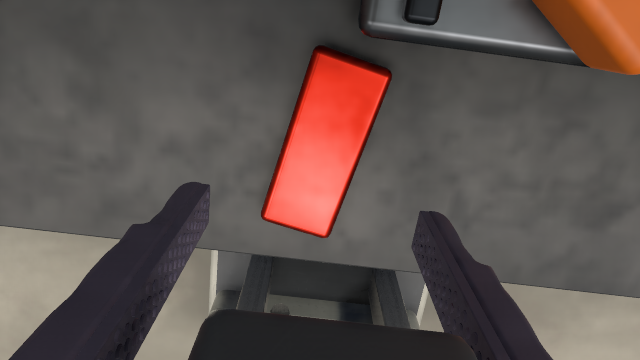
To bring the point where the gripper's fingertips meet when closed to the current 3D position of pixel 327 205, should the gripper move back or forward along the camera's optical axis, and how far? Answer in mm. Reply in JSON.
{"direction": "forward", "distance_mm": 112}

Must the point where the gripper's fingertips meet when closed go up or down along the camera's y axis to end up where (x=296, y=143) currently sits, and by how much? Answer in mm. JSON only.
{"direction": "up", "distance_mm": 37}

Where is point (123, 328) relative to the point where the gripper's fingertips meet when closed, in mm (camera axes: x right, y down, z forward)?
(-40, 18, -76)

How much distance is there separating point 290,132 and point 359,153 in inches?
1.78

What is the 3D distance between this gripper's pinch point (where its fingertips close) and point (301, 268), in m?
0.914

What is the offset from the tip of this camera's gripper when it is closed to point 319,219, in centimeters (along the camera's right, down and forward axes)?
(0.2, 1.2, 11.6)

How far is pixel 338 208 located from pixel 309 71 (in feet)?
0.296

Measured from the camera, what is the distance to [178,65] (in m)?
0.262

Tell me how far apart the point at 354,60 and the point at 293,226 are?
114mm

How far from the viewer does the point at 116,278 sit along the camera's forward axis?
0.331 feet

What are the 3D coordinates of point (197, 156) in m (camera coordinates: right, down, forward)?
(-0.081, -0.016, 0.283)

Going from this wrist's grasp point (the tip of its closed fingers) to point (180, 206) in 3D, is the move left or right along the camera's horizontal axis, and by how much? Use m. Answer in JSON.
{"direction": "left", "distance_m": 0.044}

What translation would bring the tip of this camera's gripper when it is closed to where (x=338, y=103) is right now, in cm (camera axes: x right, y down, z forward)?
(1.4, -6.0, 8.8)

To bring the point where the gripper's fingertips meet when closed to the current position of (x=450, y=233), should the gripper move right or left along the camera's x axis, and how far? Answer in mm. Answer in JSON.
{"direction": "right", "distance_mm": 48}

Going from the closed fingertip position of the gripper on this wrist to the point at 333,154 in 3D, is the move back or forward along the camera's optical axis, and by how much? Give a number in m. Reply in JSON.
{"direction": "forward", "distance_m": 0.100}

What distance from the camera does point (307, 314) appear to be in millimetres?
1026

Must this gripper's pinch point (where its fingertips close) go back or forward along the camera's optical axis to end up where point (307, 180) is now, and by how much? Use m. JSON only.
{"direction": "forward", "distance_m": 0.106}

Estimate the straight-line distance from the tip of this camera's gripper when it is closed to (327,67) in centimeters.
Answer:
11.4

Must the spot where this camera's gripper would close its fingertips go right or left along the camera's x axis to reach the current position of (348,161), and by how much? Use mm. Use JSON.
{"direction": "right", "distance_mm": 21}

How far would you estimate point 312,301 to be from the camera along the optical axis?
1075mm
